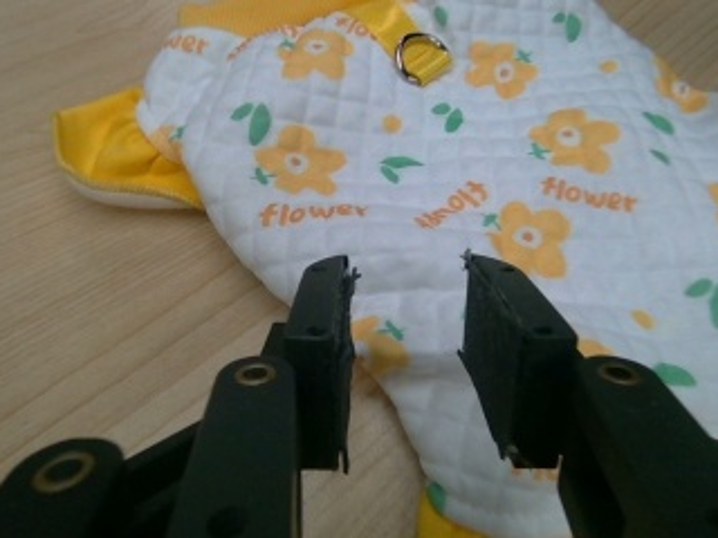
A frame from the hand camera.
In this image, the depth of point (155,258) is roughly 16.1 cm.
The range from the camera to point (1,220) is 16.7 cm.
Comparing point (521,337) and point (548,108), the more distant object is point (548,108).
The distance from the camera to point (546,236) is 15.1 cm.
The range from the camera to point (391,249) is 13.9 cm.
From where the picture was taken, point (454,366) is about 12.5 cm away.
